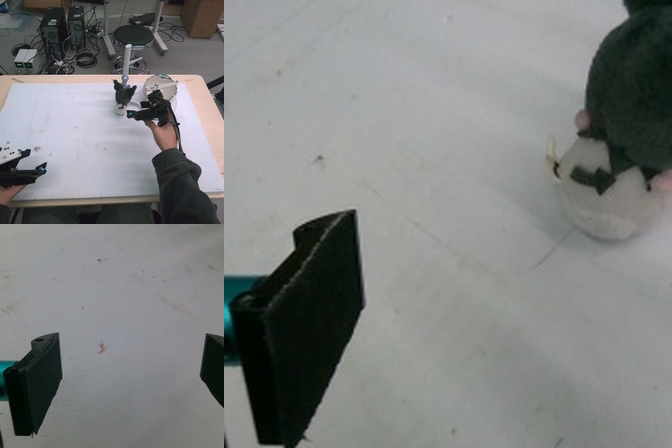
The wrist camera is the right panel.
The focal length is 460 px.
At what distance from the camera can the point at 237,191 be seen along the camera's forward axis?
0.307m

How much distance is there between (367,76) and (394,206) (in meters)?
0.126

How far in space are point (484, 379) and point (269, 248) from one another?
0.494 feet

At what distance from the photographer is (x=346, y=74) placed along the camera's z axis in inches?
13.73

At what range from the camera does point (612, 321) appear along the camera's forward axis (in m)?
0.203

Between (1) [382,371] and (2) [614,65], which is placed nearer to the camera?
(2) [614,65]

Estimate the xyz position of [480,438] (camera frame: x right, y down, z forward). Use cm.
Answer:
(1.4, 9.0, 19.0)

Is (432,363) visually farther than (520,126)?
No

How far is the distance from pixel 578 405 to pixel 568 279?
5.8 centimetres

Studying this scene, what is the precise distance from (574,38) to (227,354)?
306 mm

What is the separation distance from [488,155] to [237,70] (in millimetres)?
250

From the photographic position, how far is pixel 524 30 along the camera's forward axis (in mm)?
327

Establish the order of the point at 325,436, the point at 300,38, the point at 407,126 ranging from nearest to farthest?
the point at 325,436
the point at 407,126
the point at 300,38

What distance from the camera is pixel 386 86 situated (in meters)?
0.329

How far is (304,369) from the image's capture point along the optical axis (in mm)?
77

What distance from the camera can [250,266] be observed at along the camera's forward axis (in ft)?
0.882

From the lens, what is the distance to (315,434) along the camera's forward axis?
0.208 metres

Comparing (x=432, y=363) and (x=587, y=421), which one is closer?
(x=587, y=421)

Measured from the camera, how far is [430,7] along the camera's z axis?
14.61 inches

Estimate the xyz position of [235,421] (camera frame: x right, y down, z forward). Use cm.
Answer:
(-9.9, 9.3, 21.9)

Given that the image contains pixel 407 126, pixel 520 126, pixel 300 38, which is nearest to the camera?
pixel 520 126

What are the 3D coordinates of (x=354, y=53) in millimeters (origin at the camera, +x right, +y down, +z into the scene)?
(-73, -134, 361)
